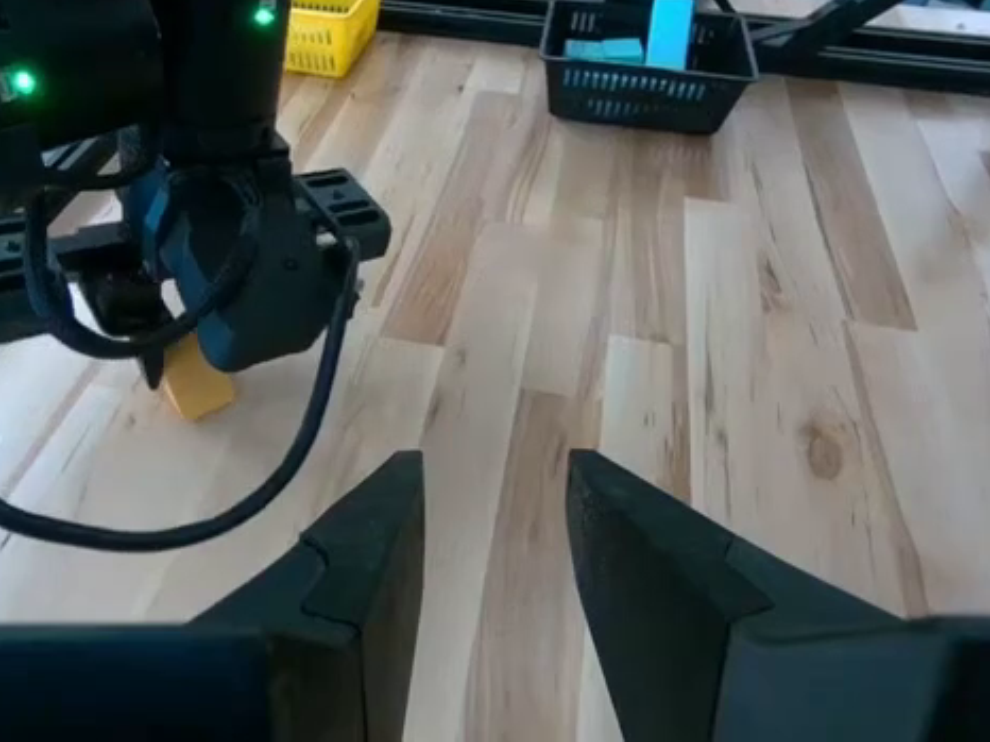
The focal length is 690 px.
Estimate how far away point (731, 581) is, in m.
0.065
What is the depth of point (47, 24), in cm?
16.5
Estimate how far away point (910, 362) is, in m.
0.376
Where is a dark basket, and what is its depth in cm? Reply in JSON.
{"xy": [602, 92], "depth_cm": 50.7}
